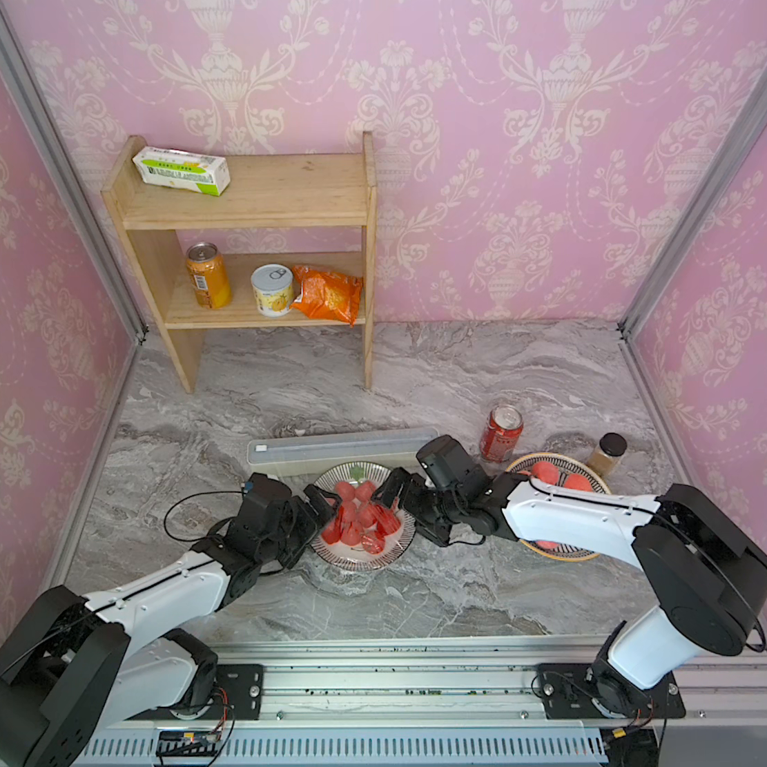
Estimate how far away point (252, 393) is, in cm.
110.9
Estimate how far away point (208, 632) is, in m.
0.812
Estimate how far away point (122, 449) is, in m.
1.021
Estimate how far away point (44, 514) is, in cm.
91.6
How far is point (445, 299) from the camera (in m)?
1.207
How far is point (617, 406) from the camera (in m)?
1.088
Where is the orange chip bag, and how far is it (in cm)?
(324, 295), 92.0 cm
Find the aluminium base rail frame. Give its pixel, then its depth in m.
(360, 698), 0.756 m
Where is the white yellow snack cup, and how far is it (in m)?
(273, 283), 0.924 m
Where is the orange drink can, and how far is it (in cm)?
(209, 275), 89.7 cm
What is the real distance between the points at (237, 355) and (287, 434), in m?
0.254
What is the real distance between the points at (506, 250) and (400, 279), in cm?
23.6
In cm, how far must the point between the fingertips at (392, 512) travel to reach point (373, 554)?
7.8
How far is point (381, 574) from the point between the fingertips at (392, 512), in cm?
10.2
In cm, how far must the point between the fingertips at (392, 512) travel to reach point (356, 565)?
10.8
